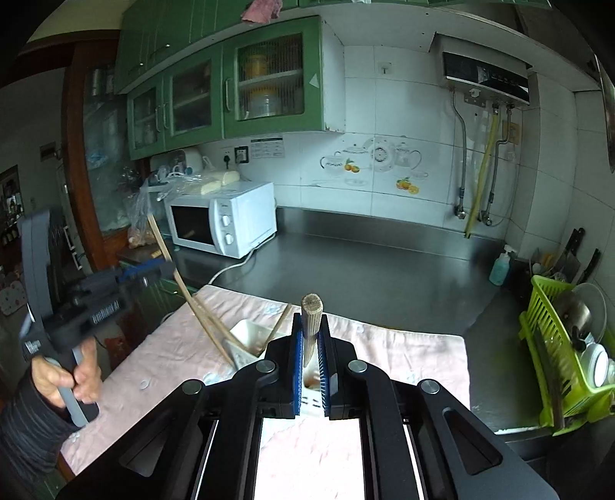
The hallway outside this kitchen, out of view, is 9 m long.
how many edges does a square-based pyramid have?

8 edges

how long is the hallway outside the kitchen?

The hallway is 9 m long.

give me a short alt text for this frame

Gripper working over a cloth in a kitchen

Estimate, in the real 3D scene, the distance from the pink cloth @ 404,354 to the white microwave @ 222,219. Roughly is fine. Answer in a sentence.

I get 73 centimeters.

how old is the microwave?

can't tell from the photo

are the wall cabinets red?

no, they're green

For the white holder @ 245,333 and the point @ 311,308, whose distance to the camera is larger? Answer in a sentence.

My answer is the white holder.

